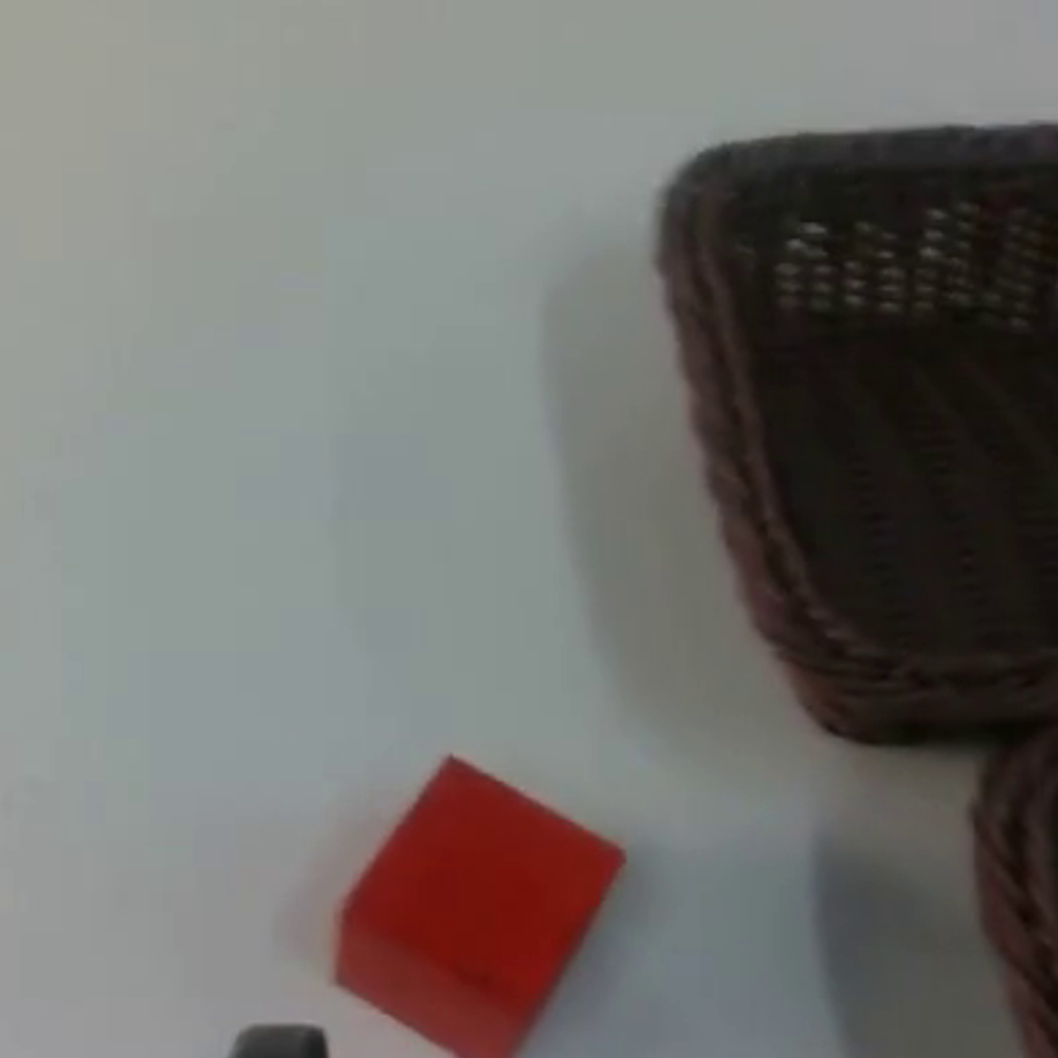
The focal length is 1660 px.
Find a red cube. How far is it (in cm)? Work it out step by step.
Location: (465, 921)
Edges: (404, 1020), (535, 802)
Size in pixels = √((535 - 404)² + (1020 - 802)²) = 254 px
Actual size ≈ 6.2 cm
Depth = focal length × actual size / size in pixels = 1660 × 6.2 / 254 = 40.5 cm
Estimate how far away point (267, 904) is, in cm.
42.2
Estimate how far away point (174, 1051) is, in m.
0.400
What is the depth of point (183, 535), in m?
0.480
